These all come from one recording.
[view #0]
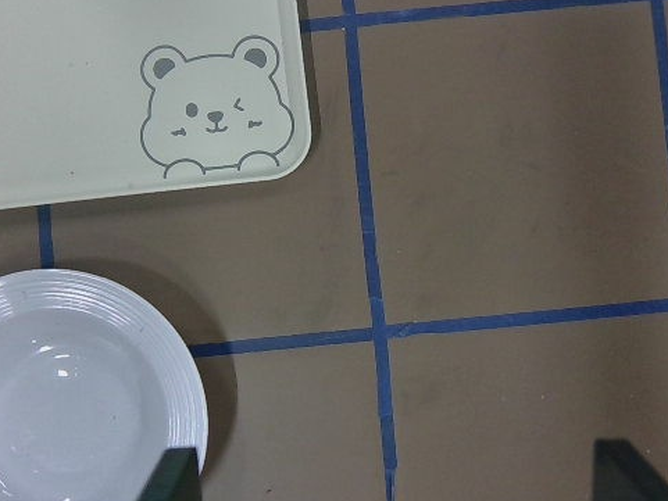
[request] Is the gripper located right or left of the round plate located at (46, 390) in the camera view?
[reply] right
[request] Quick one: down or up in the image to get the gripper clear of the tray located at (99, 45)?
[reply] down
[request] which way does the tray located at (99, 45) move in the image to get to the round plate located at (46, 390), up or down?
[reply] down
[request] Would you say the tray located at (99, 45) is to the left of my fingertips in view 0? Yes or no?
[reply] yes
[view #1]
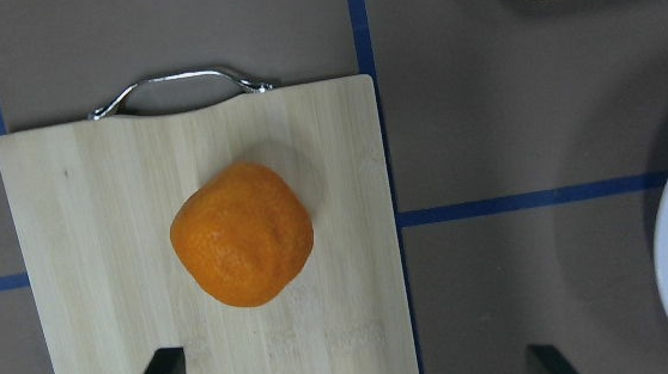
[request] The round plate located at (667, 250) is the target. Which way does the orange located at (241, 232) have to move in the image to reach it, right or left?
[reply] right
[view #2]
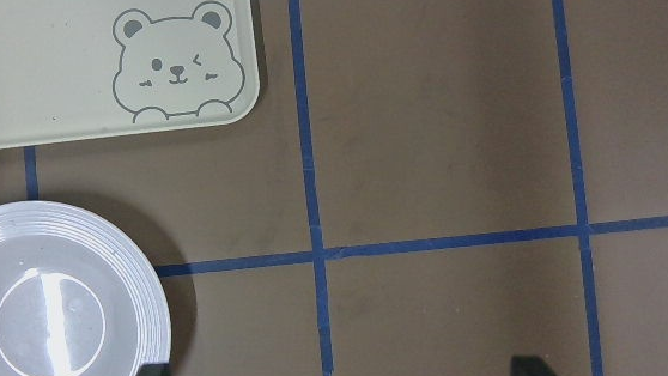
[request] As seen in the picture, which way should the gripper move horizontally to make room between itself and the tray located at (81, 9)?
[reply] right
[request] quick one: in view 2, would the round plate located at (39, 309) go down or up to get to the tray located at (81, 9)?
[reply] up
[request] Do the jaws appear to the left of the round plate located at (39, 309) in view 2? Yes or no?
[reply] no
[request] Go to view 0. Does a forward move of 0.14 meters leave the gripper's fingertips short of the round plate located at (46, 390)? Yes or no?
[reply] yes
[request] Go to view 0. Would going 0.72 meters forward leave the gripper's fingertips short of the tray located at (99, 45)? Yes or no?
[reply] no
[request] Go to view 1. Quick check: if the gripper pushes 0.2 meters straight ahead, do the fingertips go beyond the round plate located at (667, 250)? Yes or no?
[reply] yes
